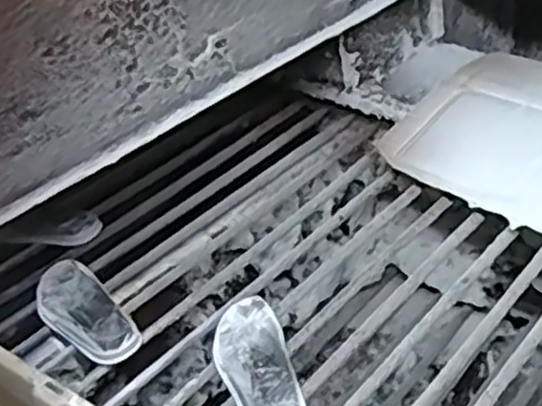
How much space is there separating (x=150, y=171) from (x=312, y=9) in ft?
1.47

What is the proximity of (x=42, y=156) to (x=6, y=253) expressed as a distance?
0.34m

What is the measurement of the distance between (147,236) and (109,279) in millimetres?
108

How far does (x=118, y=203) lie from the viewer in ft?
4.63

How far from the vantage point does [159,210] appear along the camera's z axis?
4.401ft

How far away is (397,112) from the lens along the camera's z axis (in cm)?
138.4

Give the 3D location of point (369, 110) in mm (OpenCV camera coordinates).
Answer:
(199, -188, 1438)

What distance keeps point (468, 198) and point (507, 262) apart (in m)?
0.30

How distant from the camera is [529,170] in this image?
1.16 metres

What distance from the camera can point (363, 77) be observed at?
4.810 feet

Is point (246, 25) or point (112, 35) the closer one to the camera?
point (112, 35)

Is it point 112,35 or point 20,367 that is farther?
point 112,35

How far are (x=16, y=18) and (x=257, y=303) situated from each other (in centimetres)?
49.8

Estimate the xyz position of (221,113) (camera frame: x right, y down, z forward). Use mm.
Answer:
(-106, -195, 1562)

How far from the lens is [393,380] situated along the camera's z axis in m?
1.44

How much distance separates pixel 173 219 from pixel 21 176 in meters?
0.35

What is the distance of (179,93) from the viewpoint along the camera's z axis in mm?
1162

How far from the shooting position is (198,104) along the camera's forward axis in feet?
3.88

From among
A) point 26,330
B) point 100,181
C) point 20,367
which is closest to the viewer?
point 20,367

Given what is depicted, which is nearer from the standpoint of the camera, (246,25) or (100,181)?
(246,25)

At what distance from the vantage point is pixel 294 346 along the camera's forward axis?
1024mm

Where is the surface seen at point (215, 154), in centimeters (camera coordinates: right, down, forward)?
(-11.0, -10.0, 146.9)

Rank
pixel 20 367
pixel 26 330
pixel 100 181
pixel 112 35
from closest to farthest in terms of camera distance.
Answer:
pixel 20 367, pixel 112 35, pixel 26 330, pixel 100 181
